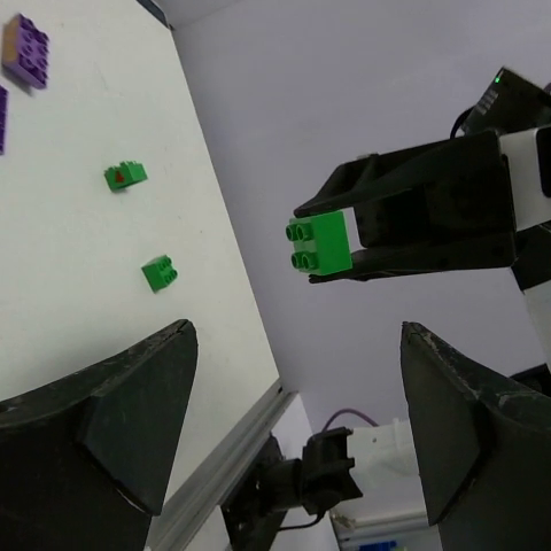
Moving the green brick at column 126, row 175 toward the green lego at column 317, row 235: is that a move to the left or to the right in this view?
right
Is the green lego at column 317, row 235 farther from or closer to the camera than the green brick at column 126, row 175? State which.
closer
